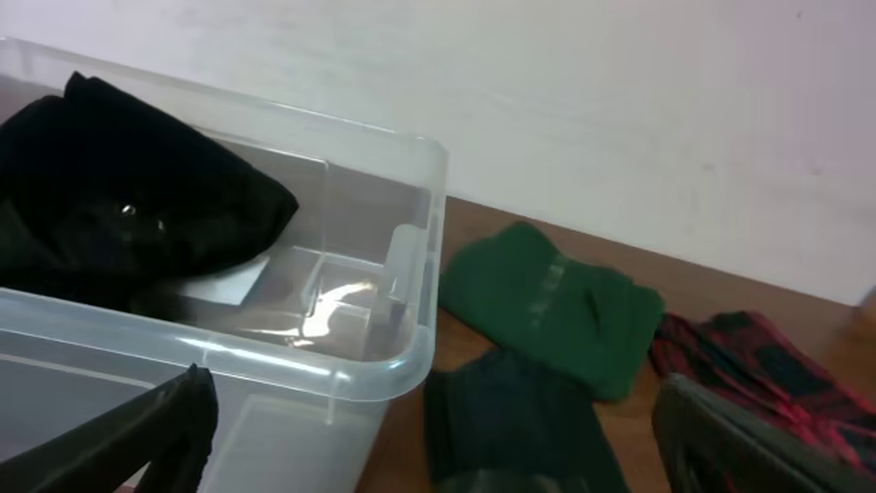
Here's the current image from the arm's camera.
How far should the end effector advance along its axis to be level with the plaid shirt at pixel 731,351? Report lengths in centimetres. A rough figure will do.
About 24 centimetres, forward only.

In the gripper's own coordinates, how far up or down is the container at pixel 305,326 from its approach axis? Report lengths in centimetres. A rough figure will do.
The up/down move of the end effector in its own frame that lines it up with the container at pixel 305,326 is 12 centimetres down.

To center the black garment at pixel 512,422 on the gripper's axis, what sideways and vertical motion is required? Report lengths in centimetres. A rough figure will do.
The alignment correction needed for the black garment at pixel 512,422 in the end effector's frame is 4 centimetres to the right and 13 centimetres down.

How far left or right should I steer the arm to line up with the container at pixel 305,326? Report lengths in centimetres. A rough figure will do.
Estimate: 10 centimetres to the left.

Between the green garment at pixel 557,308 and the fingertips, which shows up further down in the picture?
The fingertips are further down in the picture.

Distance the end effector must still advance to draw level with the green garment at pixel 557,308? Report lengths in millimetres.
Estimated 232 millimetres.

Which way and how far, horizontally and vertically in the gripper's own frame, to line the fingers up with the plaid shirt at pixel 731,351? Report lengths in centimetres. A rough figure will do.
Aligning the claw with the plaid shirt at pixel 731,351 in gripper coordinates takes 25 centimetres to the right and 17 centimetres down.

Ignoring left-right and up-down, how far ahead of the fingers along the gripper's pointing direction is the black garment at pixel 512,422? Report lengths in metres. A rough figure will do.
Still 0.12 metres.

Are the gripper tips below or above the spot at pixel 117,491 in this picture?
The gripper tips appear above the spot at pixel 117,491 in the picture.

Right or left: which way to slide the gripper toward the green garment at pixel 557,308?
Right, that's it.

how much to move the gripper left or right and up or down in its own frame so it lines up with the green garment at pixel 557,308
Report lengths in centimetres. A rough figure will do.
You'd move 10 centimetres to the right and 12 centimetres down.

